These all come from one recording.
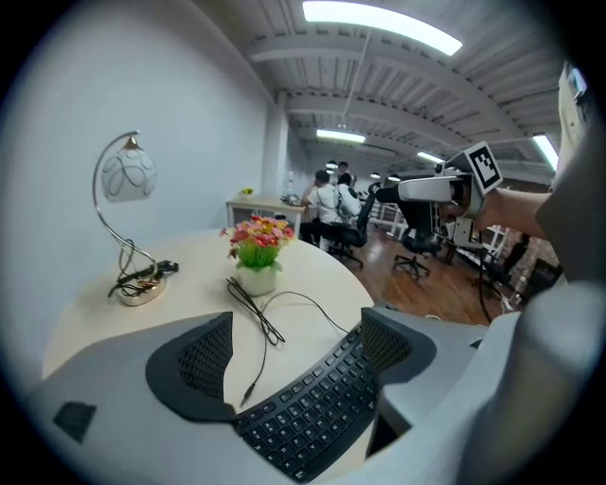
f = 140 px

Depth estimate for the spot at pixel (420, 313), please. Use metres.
1.22
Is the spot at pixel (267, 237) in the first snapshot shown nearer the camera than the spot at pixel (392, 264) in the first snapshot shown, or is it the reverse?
spot at pixel (267, 237) in the first snapshot shown
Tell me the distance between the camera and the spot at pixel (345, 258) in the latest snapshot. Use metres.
2.25
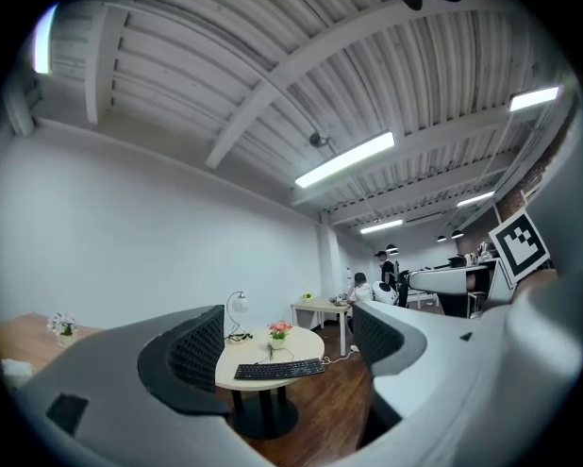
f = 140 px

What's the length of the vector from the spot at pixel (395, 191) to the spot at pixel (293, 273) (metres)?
3.11
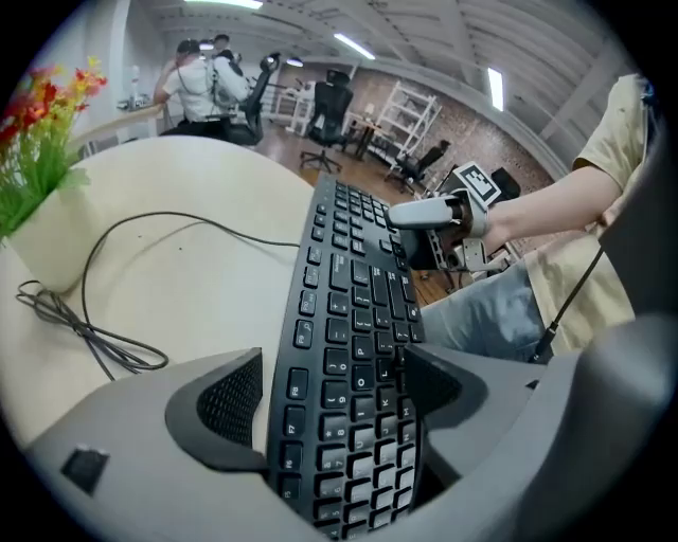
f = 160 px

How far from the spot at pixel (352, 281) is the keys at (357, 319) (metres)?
0.03
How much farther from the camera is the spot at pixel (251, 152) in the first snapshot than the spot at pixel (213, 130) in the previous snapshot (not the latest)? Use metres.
0.59
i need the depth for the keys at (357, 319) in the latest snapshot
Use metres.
0.12
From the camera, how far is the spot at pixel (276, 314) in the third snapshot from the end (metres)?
0.30
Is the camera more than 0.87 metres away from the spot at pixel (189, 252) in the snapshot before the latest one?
yes
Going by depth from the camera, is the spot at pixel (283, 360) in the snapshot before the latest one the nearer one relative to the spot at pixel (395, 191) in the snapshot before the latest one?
yes
